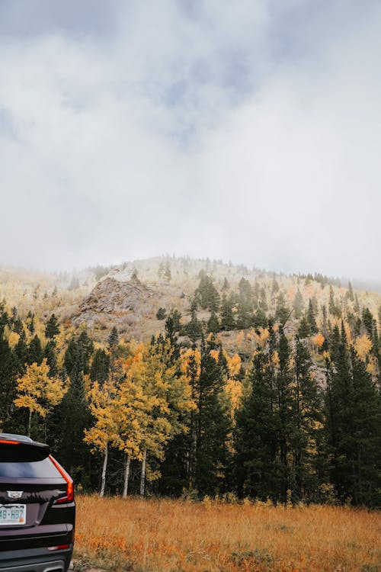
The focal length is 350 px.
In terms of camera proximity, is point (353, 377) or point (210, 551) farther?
point (353, 377)

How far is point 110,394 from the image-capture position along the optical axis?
32875 mm

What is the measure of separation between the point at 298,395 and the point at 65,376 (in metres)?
52.7

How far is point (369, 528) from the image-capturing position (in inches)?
502

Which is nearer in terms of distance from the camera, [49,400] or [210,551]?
[210,551]

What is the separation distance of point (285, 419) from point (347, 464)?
278 inches

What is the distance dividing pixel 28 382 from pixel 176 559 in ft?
100

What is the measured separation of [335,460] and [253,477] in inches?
264

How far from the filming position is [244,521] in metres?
12.7

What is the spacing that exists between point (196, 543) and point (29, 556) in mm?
5891

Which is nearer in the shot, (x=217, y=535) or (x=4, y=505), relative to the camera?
(x=4, y=505)

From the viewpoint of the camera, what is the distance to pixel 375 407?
27.0 metres

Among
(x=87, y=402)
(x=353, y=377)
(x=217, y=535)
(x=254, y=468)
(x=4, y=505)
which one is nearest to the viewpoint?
(x=4, y=505)

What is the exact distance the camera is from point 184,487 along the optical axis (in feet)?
83.5

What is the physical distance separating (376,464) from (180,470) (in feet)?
50.0

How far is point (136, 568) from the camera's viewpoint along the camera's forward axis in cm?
576

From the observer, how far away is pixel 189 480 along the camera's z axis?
25.9 m

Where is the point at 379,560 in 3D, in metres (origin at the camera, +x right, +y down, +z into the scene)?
(4.29, 6.22, 7.81)

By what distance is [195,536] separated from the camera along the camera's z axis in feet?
29.3

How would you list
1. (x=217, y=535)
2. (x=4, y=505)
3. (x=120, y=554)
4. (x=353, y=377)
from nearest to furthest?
1. (x=4, y=505)
2. (x=120, y=554)
3. (x=217, y=535)
4. (x=353, y=377)

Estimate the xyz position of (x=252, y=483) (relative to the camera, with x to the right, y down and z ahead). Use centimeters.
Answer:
(474, 1505, 2636)

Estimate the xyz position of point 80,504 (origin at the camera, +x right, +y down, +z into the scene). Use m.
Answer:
(-4.52, 8.96, 14.16)

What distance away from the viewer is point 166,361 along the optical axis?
87.1 feet
